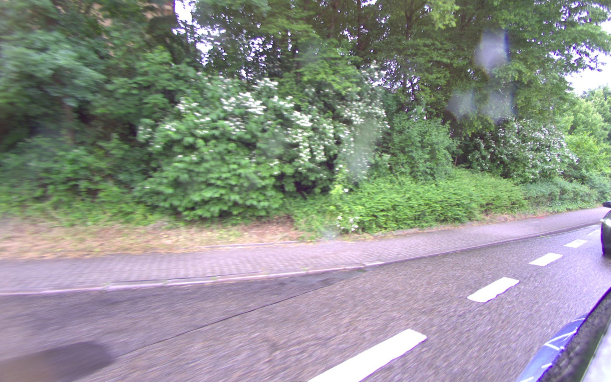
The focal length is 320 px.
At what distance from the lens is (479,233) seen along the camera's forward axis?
9.00 m

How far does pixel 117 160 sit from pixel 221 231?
3.23 metres

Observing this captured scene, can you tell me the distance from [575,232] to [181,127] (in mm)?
12081

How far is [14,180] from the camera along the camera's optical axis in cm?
694

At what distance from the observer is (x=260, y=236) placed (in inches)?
295

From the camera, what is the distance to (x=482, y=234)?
29.3ft

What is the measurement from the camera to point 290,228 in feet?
26.3

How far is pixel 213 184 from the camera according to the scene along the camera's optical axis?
740cm

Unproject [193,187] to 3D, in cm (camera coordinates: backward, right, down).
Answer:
(-747, -255, 1)

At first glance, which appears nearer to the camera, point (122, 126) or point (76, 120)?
point (76, 120)

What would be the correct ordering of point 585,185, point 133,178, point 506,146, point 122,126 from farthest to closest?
point 585,185 → point 506,146 → point 122,126 → point 133,178

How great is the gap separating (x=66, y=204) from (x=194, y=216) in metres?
2.80

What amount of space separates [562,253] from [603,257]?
2.19 feet

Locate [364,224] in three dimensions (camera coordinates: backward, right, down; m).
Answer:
(-8.87, 1.78, 0.99)

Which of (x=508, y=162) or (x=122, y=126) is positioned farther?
(x=508, y=162)

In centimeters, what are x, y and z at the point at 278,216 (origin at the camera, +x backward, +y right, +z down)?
(-826, -61, 74)

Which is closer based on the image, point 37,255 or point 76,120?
point 37,255

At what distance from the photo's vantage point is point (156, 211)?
7.71 m

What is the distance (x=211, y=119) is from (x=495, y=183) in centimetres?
1088

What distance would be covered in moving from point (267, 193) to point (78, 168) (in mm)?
4207

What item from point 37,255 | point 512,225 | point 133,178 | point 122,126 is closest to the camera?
point 37,255

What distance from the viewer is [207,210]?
7580 mm

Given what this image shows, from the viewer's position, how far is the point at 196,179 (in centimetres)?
735
